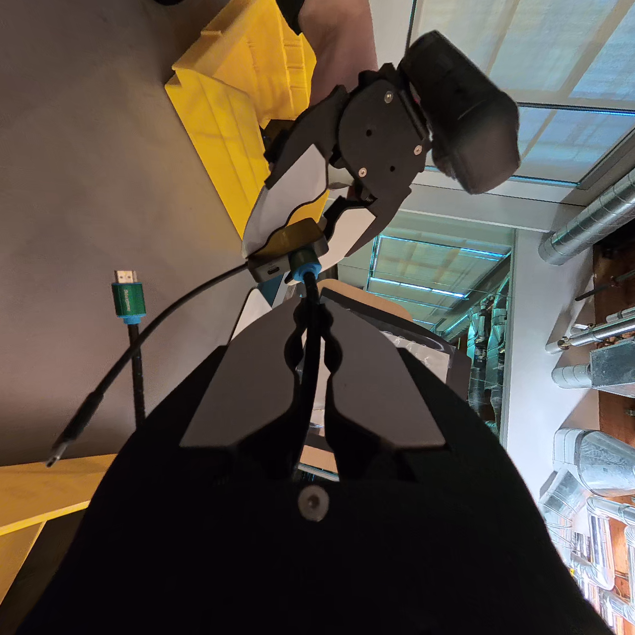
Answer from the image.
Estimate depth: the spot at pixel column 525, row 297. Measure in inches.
112.7 in

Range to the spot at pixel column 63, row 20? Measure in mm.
183 mm

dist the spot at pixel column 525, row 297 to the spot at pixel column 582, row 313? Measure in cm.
53.7 cm

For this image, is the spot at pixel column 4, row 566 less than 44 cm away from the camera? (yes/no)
Yes

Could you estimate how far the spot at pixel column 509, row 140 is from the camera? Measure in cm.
11.3 cm

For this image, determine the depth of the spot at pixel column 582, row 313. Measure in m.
2.747 m

